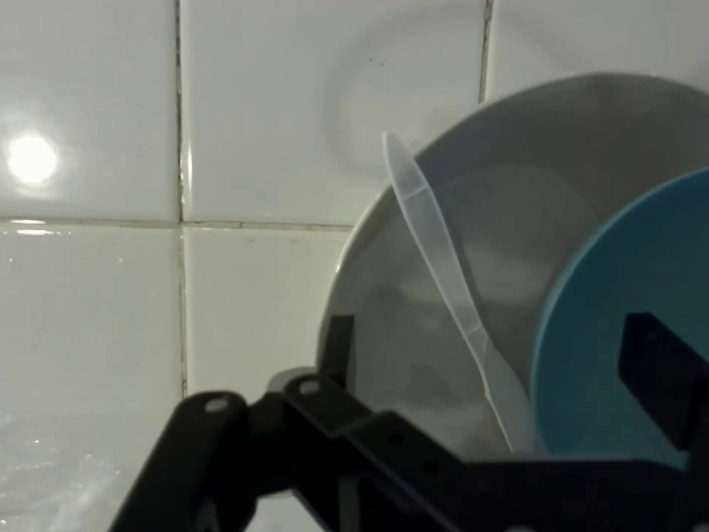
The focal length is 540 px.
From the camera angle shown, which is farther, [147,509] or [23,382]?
[23,382]

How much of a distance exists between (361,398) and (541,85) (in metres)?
0.128

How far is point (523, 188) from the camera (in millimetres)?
205

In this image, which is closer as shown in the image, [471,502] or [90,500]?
[471,502]

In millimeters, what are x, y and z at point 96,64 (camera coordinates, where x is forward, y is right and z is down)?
(188, -86, -67)

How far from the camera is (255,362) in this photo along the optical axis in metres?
0.215

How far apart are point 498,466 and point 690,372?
0.069 metres

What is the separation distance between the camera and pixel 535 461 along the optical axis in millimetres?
95

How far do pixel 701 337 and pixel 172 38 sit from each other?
0.241 meters

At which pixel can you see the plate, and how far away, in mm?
(577,125), 194 mm

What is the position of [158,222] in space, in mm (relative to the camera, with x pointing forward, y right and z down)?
(200, -70, -16)

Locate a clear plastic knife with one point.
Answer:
(439, 244)

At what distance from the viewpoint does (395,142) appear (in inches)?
6.70

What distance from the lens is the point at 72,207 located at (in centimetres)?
19.6

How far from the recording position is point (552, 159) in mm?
202

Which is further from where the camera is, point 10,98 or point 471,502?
point 10,98

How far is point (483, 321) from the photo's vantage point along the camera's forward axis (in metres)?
0.215

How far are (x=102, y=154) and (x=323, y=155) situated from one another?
0.250 feet

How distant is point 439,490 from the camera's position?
0.079 metres
